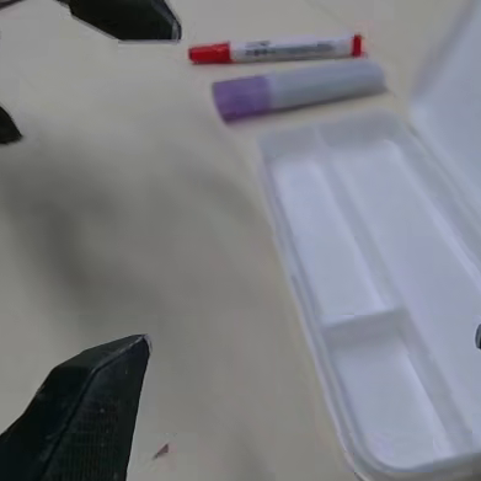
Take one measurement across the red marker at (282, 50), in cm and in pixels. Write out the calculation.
True span ≈ 12.8 cm
Edge pixels: (188, 56), (361, 45)
Span in the image = √((361 - 188)² + (56 - 45)²) = 173 px
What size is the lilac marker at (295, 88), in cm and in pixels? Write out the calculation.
True span ≈ 11.1 cm
Edge pixels: (214, 104), (381, 72)
Span in the image = √((381 - 214)² + (104 - 72)²) = 170 px
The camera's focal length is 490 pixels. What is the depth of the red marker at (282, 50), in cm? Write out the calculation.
Distance = focal length · true span / span in the image = 490 · 12.8 / 173 = 36.3 cm
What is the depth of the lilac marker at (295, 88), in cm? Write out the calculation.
Distance = focal length · true span / span in the image = 490 · 11.1 / 170 = 32.0 cm
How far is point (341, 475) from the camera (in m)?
0.17
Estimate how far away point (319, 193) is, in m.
0.26
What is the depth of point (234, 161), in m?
0.28
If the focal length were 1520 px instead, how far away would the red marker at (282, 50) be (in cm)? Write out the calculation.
Distance = focal length · true span / span in the image = 1520 · 12.8 / 173 = 112.5 cm
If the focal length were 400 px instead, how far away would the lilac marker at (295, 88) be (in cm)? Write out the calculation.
Distance = focal length · true span / span in the image = 400 · 11.1 / 170 = 26.1 cm
